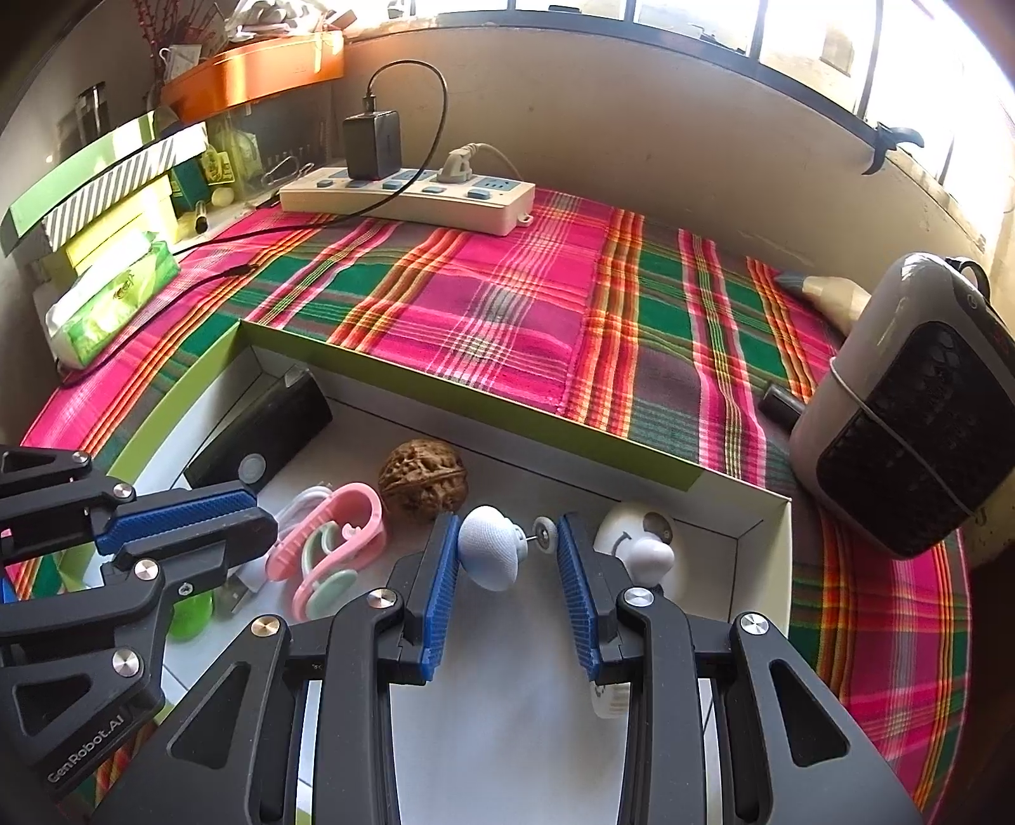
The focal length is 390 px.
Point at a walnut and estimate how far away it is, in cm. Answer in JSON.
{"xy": [423, 481], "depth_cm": 11.7}
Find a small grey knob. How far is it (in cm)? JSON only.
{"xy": [491, 554], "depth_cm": 10.1}
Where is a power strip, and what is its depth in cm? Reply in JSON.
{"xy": [413, 197], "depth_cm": 26.5}
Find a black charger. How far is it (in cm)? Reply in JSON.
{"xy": [373, 145], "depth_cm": 25.8}
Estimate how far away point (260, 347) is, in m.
0.15
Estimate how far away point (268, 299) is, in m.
0.21
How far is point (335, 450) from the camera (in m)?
0.15
